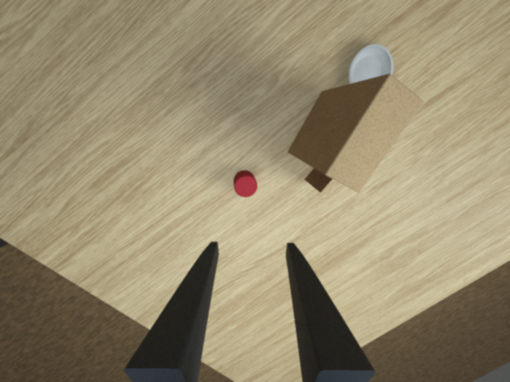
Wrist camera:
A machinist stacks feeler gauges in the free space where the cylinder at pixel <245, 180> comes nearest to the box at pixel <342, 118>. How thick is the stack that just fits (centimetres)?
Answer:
~5.3 centimeters
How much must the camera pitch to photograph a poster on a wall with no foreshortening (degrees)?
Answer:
~68 deg
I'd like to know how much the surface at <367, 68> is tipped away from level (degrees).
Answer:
~0 deg
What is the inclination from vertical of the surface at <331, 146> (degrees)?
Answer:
~0 deg
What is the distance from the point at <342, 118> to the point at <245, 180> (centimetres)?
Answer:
~12.1 centimeters
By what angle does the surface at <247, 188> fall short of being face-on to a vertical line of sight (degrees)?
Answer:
~0 deg
